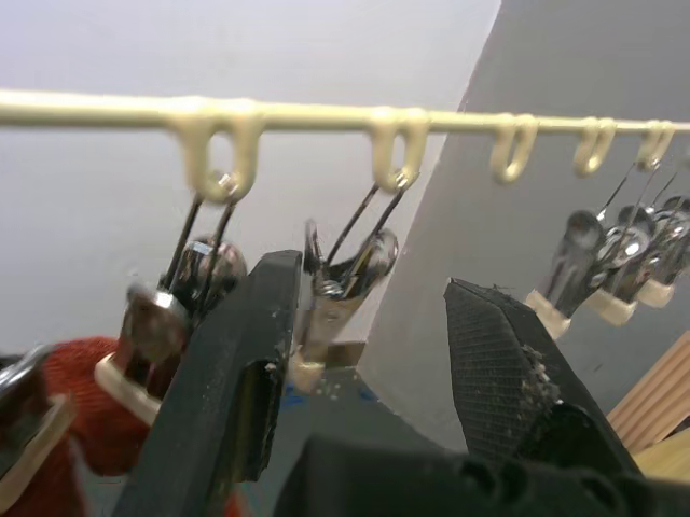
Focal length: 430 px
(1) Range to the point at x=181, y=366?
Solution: From where the picture was taken, the point at x=181, y=366 is about 6.5cm away.
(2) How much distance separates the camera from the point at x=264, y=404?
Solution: The point at x=264, y=404 lies at roughly 6.9cm from the camera.
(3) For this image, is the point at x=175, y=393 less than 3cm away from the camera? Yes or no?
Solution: No.
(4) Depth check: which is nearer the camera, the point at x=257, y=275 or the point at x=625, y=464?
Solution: Depth-wise, of the point at x=257, y=275 and the point at x=625, y=464, the nearer is the point at x=625, y=464.
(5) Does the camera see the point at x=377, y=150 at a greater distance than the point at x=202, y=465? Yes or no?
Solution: Yes.
